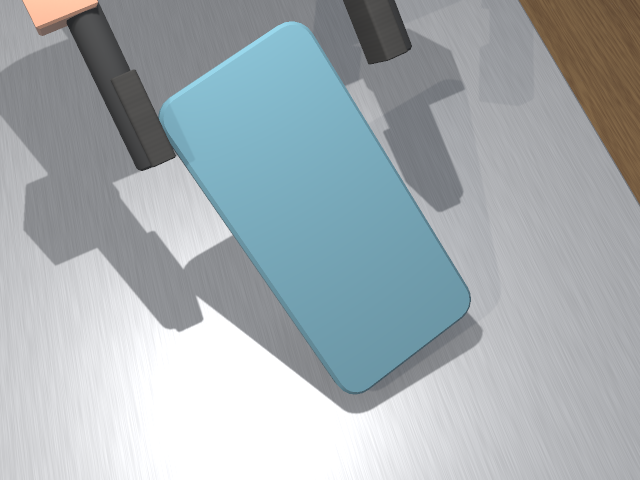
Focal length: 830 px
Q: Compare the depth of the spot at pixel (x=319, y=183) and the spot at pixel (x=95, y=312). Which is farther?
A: the spot at pixel (x=95, y=312)
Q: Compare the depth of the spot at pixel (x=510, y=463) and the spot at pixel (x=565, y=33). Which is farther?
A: the spot at pixel (x=565, y=33)
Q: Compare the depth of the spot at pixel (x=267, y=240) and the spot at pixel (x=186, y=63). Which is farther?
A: the spot at pixel (x=186, y=63)
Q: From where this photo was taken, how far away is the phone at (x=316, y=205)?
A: 343 millimeters
